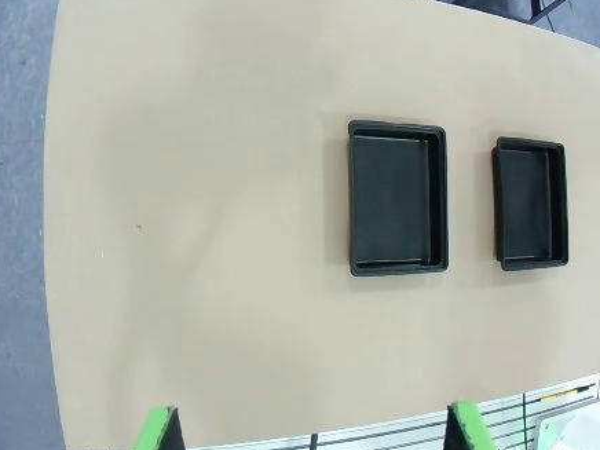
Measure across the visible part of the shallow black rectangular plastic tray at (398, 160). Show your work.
Actual size ≈ 12.9 cm
Edges: (350, 198), (447, 197)
Apparent size = sqrt((447 - 350)^2 + (198 - 197)^2) = 97 px
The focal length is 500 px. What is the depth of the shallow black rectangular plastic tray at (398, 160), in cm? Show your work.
Depth = focal length * actual size / apparent size = 500 * 12.9 / 97 = 66.5 cm
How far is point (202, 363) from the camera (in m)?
0.577
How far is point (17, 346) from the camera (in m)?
1.286
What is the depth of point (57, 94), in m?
0.499
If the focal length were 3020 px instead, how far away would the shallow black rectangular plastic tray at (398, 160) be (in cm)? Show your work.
Depth = focal length * actual size / apparent size = 3020 * 12.9 / 97 = 401.6 cm
